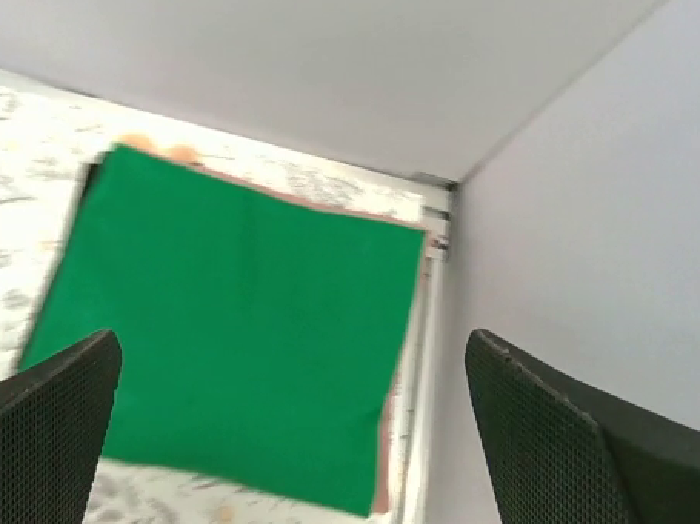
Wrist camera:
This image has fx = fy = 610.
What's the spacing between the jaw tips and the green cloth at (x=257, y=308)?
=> 10.7 inches.
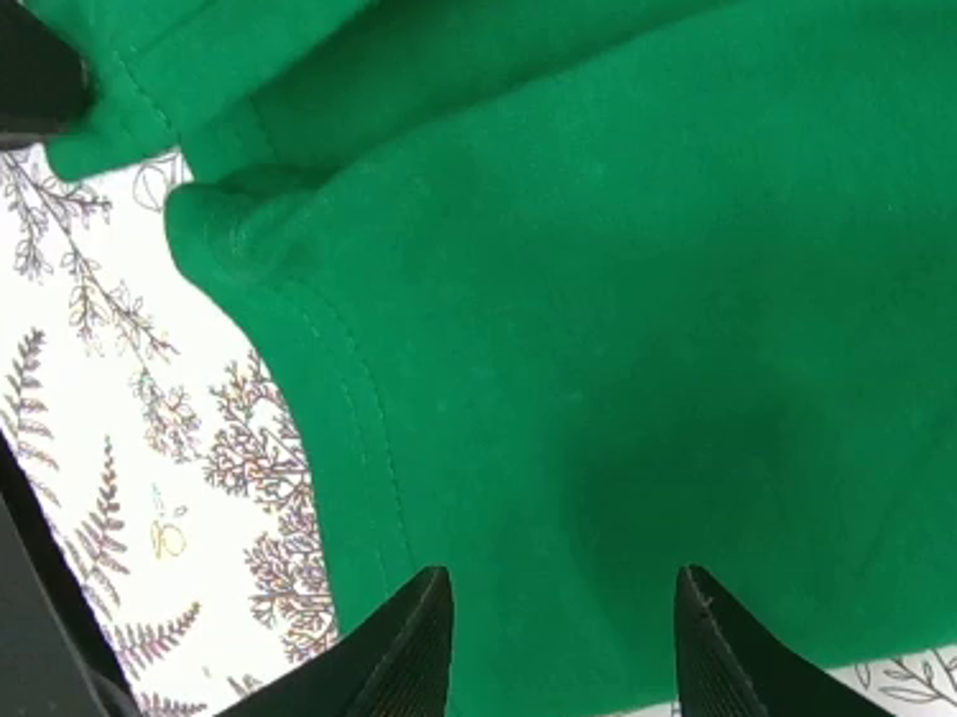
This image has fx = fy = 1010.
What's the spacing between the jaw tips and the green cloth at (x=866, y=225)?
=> 2.7 inches.
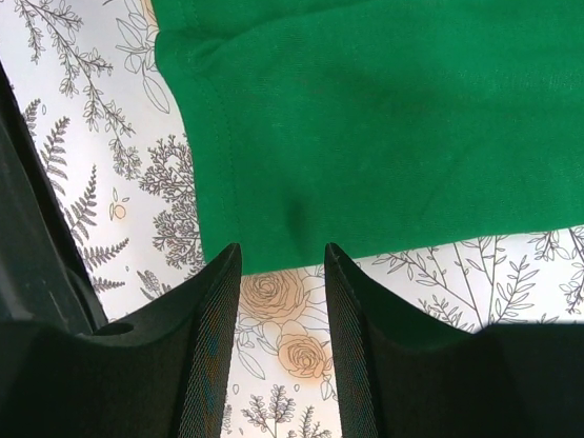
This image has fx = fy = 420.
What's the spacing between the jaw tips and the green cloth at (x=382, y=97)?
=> 2.8 inches.
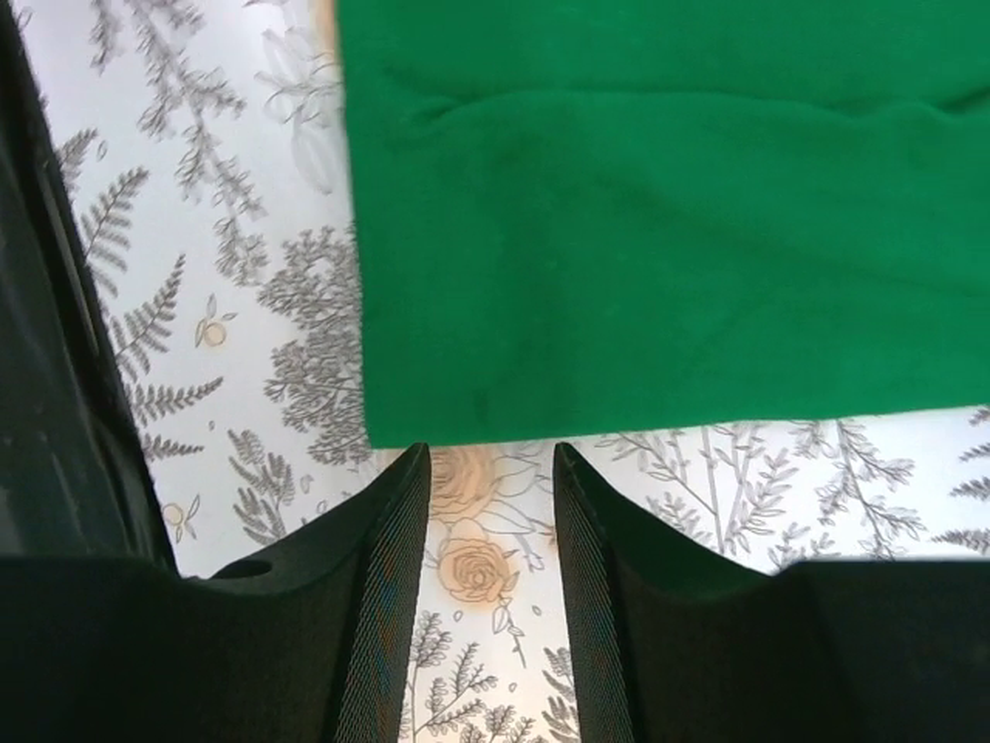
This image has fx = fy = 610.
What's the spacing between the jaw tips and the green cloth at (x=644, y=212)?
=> 3.4 inches.
